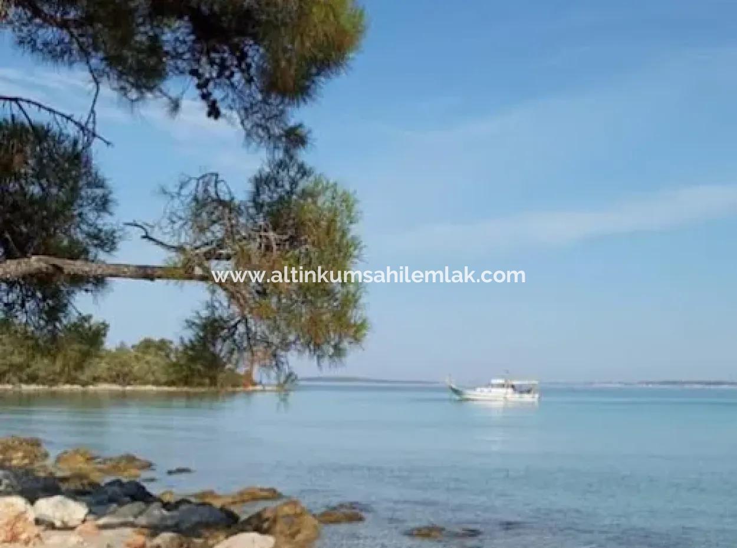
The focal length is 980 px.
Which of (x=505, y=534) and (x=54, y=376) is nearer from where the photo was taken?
(x=54, y=376)

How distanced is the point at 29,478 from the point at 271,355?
11.2 m

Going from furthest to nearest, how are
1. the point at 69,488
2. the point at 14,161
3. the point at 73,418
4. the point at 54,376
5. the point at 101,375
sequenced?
the point at 101,375
the point at 73,418
the point at 69,488
the point at 54,376
the point at 14,161

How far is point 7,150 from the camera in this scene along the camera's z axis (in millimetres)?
5492

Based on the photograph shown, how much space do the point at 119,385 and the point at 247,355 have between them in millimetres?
74983

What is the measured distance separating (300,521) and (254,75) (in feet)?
27.3

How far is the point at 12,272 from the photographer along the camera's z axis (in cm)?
493

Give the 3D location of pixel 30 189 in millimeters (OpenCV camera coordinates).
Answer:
(-1978, -496, 5730)

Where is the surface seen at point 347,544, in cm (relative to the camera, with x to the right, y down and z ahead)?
(-28, 365, 1322)

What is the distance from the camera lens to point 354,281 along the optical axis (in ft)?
15.2

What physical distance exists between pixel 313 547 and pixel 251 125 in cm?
770

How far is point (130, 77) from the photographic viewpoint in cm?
551

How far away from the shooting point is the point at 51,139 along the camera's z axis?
5.62 meters

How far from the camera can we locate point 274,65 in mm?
5078

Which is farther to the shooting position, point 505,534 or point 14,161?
point 505,534

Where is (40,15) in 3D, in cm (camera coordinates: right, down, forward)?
(-177, -140, 528)

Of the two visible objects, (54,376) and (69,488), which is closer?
(54,376)

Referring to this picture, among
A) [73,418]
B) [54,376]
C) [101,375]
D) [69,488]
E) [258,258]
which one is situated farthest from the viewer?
[101,375]

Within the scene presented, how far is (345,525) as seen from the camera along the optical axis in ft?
48.8

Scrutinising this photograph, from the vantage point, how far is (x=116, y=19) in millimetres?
5223

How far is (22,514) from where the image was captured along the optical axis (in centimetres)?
769

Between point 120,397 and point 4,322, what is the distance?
69.3m

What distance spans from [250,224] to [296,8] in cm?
109
